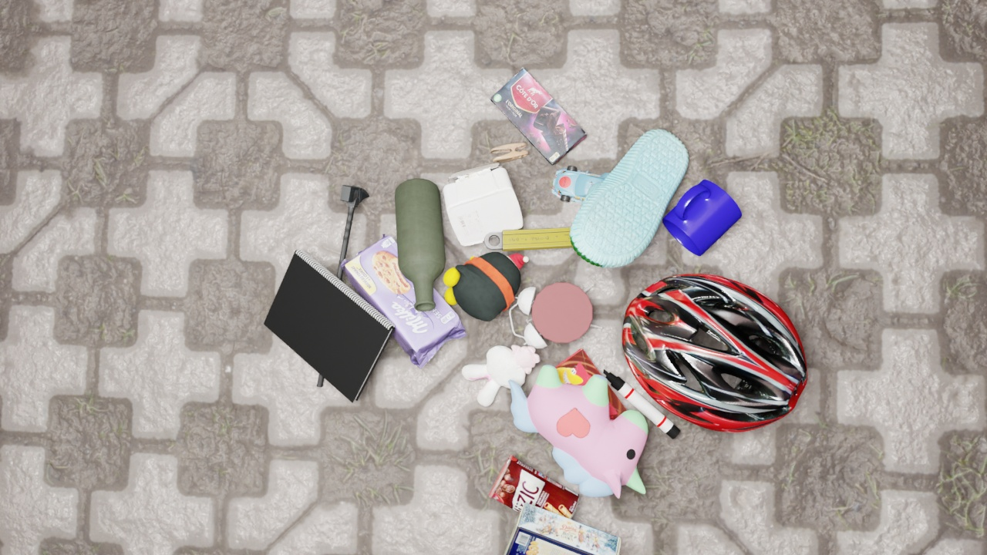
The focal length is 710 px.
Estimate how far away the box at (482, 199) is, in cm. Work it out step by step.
Edge pixels: (457, 172), (483, 242)
True size across the view: about 11.7 cm
Apparent size = sqrt((483 - 457)^2 + (242 - 172)^2) = 75 px
Depth = focal length * true size / apparent size = 710 * 11.7 / 75 = 110.8 cm
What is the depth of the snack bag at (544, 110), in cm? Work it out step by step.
Edge pixels: (506, 82), (570, 149)
True size across the view: about 14.8 cm
Apparent size = sqrt((570 - 506)^2 + (149 - 82)^2) = 93 px
Depth = focal length * true size / apparent size = 710 * 14.8 / 93 = 113.0 cm
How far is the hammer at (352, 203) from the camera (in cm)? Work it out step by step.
Edge pixels: (348, 185), (322, 385)
True size across the view: about 32.1 cm
Apparent size = sqrt((348 - 322)^2 + (385 - 185)^2) = 202 px
Depth = focal length * true size / apparent size = 710 * 32.1 / 202 = 112.8 cm
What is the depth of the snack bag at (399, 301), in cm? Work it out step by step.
Edge pixels: (361, 251), (439, 349)
True size across the view: about 19.5 cm
Apparent size = sqrt((439 - 361)^2 + (349 - 251)^2) = 125 px
Depth = focal length * true size / apparent size = 710 * 19.5 / 125 = 110.8 cm
